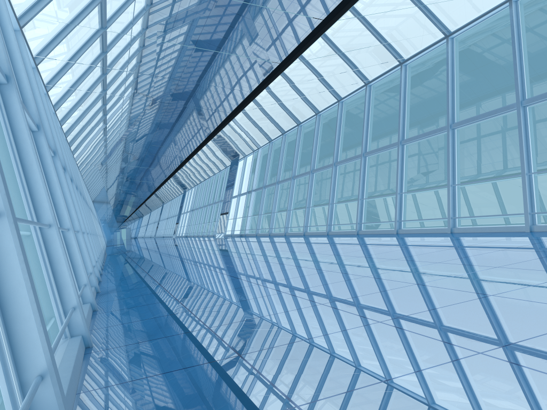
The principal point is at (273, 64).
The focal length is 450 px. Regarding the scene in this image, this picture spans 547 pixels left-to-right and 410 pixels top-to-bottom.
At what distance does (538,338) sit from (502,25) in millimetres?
57709

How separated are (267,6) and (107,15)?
268 cm

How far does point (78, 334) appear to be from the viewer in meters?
3.53

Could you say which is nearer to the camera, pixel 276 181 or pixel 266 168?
pixel 276 181

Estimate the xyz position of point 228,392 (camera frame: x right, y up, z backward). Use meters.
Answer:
(-0.22, -1.60, -2.20)

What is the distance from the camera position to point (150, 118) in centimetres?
1336

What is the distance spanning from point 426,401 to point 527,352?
74cm

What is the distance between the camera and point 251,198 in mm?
24336

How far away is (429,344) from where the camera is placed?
254 centimetres

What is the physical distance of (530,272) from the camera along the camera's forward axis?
419 centimetres

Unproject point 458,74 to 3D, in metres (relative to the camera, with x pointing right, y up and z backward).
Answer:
(20.39, -1.14, -49.96)

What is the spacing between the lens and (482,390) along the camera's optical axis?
6.12 feet

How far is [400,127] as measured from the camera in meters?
12.3

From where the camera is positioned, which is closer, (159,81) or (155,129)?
(159,81)

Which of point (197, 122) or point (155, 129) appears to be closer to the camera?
point (197, 122)

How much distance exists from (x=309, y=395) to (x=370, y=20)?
6247 millimetres

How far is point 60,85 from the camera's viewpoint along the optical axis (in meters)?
10.9

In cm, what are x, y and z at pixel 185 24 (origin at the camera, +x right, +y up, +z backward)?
(-145, 65, -746)

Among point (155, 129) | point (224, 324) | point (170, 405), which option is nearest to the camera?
point (170, 405)

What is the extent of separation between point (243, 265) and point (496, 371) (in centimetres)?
696

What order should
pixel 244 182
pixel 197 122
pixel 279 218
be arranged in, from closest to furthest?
pixel 197 122 < pixel 244 182 < pixel 279 218

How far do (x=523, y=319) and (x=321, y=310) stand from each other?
1.57 meters

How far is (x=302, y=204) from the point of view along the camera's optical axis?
3559 centimetres
